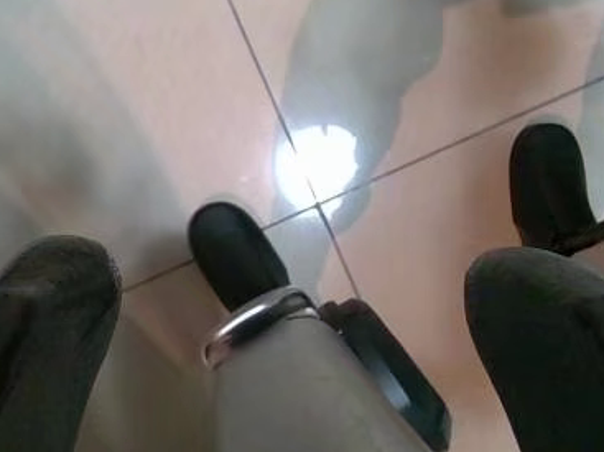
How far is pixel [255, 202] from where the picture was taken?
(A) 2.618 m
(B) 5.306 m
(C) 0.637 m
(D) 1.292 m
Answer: C
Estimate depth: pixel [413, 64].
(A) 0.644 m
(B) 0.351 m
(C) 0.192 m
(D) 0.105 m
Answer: A
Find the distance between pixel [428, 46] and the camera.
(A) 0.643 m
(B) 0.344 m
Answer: A
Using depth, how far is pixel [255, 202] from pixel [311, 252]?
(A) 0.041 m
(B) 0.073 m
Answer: B
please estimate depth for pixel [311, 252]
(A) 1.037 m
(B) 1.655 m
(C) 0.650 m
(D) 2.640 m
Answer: C
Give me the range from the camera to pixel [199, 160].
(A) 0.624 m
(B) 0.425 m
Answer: A
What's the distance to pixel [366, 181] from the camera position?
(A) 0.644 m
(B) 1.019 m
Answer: A
